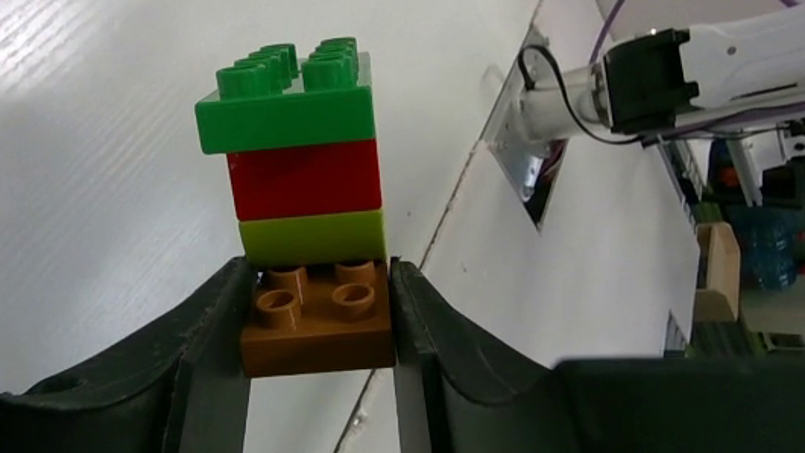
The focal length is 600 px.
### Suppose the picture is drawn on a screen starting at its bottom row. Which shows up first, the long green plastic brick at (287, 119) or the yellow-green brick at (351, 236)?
the yellow-green brick

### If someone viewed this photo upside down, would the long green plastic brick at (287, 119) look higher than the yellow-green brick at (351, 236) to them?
no

